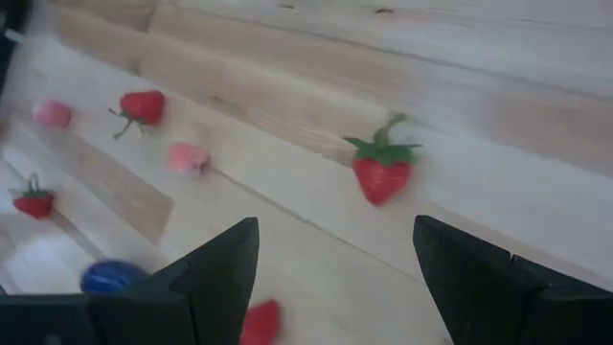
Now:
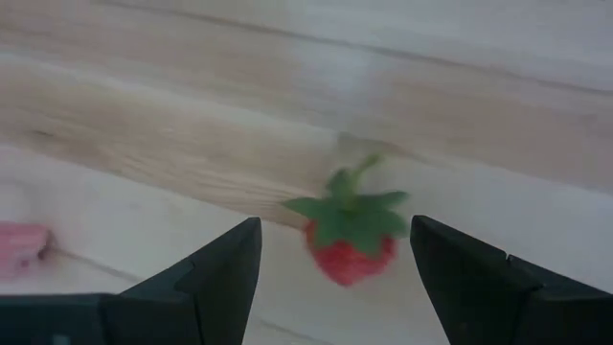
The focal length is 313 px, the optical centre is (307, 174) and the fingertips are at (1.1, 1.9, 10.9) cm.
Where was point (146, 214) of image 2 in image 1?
[265, 151]
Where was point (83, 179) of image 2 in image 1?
[234, 127]
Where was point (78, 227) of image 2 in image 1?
[225, 154]
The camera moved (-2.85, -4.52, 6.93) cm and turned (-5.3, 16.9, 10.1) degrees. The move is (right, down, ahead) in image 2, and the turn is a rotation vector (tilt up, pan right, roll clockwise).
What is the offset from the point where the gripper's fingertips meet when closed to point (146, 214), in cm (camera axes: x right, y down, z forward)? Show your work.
In image 1: (265, 151)
Lens distortion: small
With the camera's turn undone = (265, 151) rotated by (5.3, -16.9, -10.1) degrees = (157, 135)
Parallax in y = 135 - 214 = -79 px
Pixels from centre = 135 - 174 = -39 px
Depth = (focal length * move down - pixels from centre * move ahead) / parallax = (313 * (-4.52) - (-39) * 6.93) / (-79) = (-1414.76 - (-270.27)) / (-79) = -1144.49 / (-79) = 14.5 cm
Right of the camera = (x - centre x) * depth / focal length = (146 - 307) * 14.5 / 313 = -7.5 cm
Down from the camera = (y - centre y) * depth / focal length = (214 - 174) * 14.5 / 313 = 1.9 cm
Offset = (right, down, depth) - fingertips = (-7.5, 1.9, 14.5) - (1.1, 1.9, 10.9) = (-8.6, 0.0, 3.6) cm
Would closing now pinch that exact spot? no
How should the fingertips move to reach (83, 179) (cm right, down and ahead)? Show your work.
In image 1: (234, 127)
Lens distortion: small
With the camera's turn undone = (234, 127) rotated by (5.3, -16.9, -10.1) degrees = (113, 113)
Parallax in y = 113 - 179 = -66 px
Pixels from centre = 113 - 174 = -61 px
Depth = (focal length * move down - pixels from centre * move ahead) / parallax = (313 * (-4.52) - (-61) * 6.93) / (-66) = (-1414.76 - (-422.73)) / (-66) = -992.03 / (-66) = 15.0 cm
Right of the camera ~ -10.9 cm
Down from the camera ~ 0.3 cm
Offset = (right, down, depth) - fingertips = (-10.9, 0.3, 15.0) - (1.1, 1.9, 10.9) = (-12.0, -1.6, 4.1) cm
Would closing now pinch that exact spot? no
